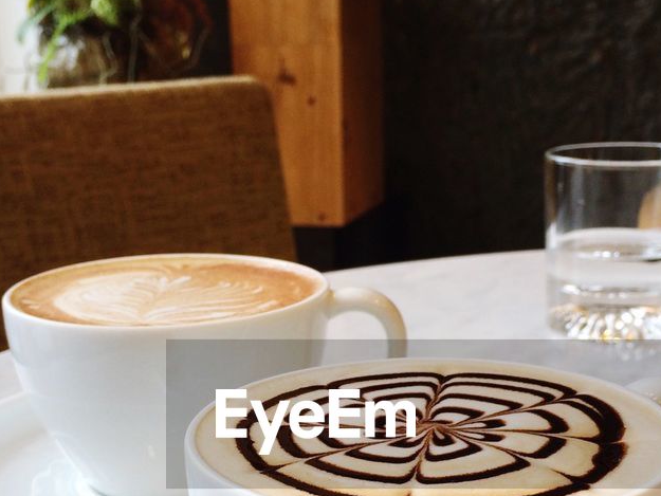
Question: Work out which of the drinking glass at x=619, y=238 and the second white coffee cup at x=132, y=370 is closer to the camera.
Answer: The second white coffee cup.

